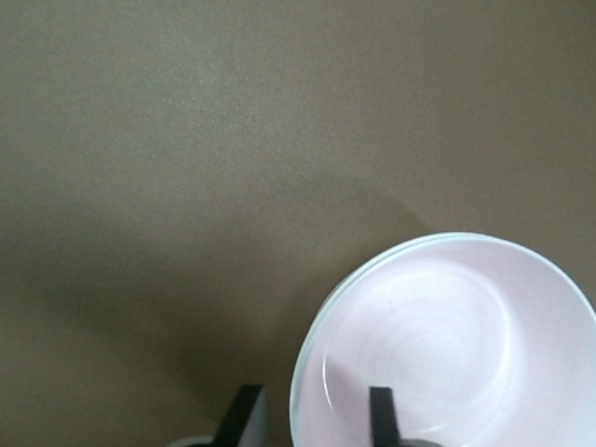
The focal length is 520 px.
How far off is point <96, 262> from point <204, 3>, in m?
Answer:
0.103 meters.
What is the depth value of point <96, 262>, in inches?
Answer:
7.7 inches.
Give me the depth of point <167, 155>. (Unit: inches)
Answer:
7.7 inches.
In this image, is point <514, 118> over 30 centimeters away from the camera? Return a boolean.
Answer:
False
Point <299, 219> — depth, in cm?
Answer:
20.4 centimeters.
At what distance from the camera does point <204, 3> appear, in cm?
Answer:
19.4 centimeters.
